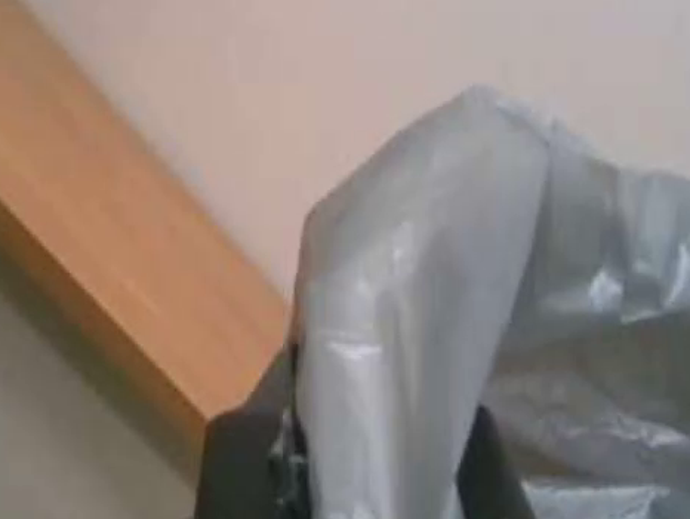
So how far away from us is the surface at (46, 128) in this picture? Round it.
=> The surface at (46, 128) has a depth from the camera of 0.42 meters.
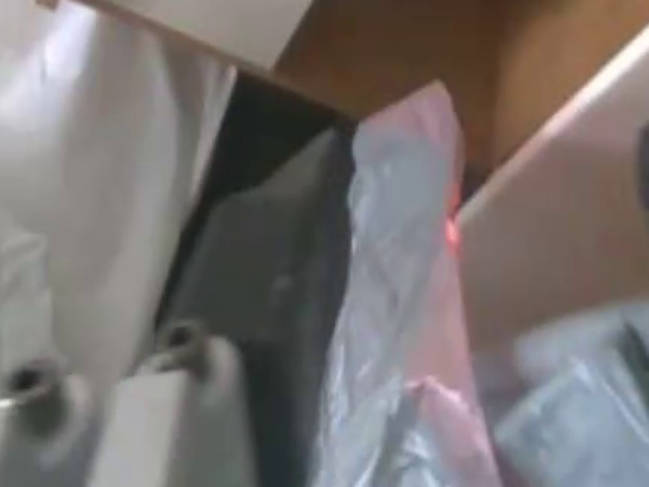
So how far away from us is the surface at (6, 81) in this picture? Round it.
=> The surface at (6, 81) has a depth from the camera of 0.59 meters.
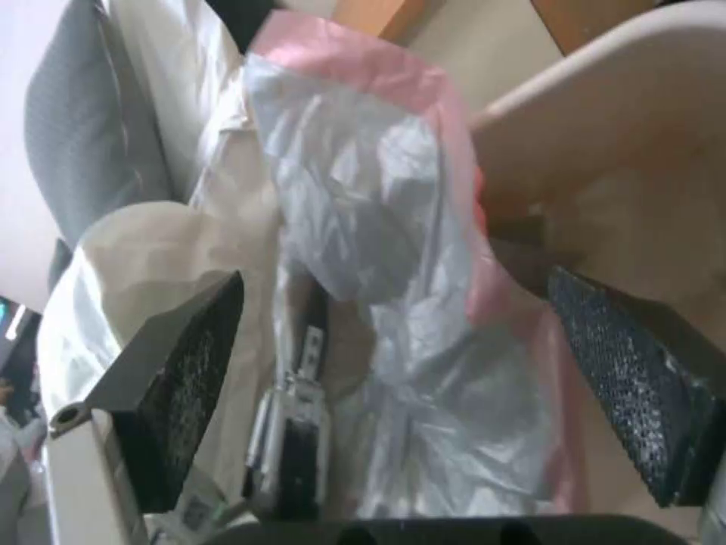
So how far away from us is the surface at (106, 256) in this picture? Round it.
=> The surface at (106, 256) has a depth from the camera of 0.40 meters.
